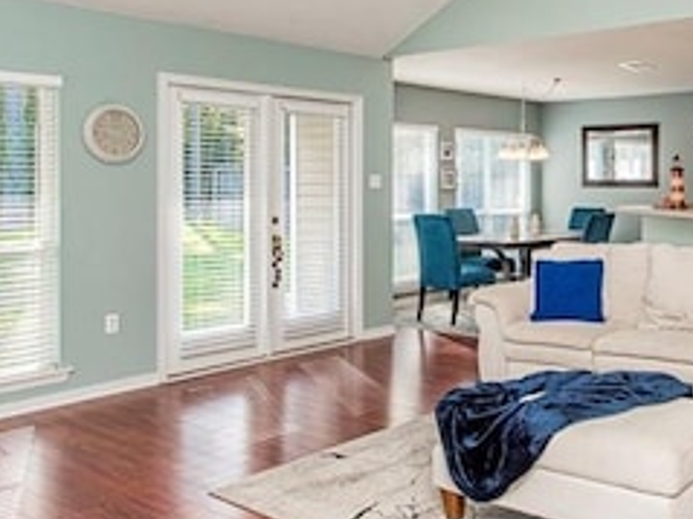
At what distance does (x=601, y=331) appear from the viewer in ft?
14.2

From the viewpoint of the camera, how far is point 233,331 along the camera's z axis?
20.4 feet

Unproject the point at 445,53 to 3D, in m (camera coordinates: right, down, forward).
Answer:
(0.82, -1.68, 6.42)

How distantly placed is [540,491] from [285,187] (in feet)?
13.0

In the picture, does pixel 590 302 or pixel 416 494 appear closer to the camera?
pixel 416 494

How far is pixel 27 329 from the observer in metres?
5.34

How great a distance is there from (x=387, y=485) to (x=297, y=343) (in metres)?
2.99

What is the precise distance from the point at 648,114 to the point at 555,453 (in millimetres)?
7585

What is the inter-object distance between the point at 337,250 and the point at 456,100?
362 cm

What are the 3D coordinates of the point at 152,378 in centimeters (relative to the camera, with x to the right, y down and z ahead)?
(-120, 75, 579)

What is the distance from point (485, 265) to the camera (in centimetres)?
801

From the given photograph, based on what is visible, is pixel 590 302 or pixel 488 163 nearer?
pixel 590 302

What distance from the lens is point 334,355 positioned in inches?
252

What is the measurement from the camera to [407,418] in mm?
4625

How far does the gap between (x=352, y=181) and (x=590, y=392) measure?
3940 mm

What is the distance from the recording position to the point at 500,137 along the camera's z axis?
33.1 ft

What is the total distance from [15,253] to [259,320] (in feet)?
5.67

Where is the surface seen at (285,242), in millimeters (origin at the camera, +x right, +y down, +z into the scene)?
(-409, -153, 6399)

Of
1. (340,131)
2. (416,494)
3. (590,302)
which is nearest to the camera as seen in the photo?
(416,494)

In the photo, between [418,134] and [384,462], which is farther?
[418,134]

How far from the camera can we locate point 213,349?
6.08 m

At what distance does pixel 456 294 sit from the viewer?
7678 millimetres

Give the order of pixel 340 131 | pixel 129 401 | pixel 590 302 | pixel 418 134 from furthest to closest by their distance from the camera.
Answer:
pixel 418 134 > pixel 340 131 > pixel 129 401 > pixel 590 302
